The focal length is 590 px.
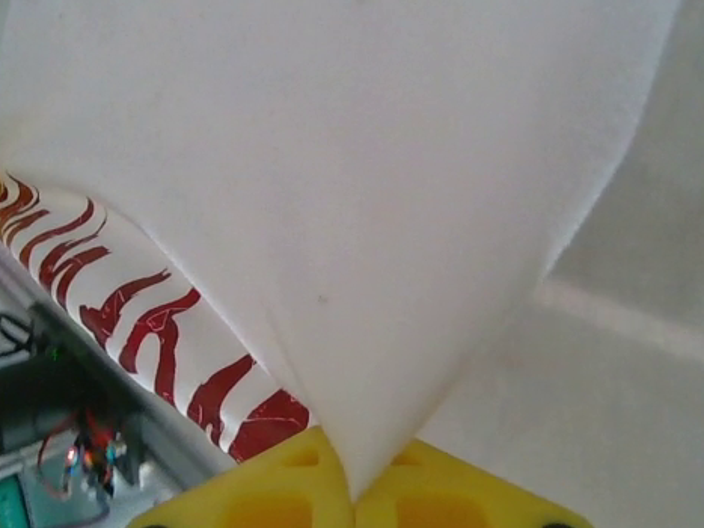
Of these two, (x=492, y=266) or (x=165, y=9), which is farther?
(x=165, y=9)

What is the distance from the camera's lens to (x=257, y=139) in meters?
0.204

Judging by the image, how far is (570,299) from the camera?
0.139m

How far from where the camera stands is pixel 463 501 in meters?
0.072

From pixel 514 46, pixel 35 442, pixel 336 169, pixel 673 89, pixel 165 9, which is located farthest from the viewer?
pixel 35 442

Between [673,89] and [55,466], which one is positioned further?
[55,466]

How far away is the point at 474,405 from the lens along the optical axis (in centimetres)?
16.9

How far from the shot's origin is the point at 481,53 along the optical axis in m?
0.139

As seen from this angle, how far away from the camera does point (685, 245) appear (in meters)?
0.118

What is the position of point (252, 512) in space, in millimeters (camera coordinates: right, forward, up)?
(-12, 72, -30)

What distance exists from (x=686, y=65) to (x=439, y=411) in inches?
4.47

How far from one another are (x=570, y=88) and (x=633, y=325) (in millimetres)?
53

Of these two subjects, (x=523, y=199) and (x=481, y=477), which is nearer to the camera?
(x=481, y=477)

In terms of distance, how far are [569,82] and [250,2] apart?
0.118m

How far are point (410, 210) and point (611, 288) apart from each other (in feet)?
0.184

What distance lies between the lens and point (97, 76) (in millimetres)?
282

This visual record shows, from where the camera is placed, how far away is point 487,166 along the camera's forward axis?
0.145 m

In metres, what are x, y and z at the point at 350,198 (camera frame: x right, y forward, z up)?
(0.000, 0.178, 0.020)

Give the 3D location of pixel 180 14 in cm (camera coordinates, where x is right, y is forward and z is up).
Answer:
(-6.8, 22.9, 9.9)

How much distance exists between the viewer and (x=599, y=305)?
0.134 meters

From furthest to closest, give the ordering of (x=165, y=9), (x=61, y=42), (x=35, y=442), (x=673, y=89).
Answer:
(x=35, y=442)
(x=61, y=42)
(x=165, y=9)
(x=673, y=89)
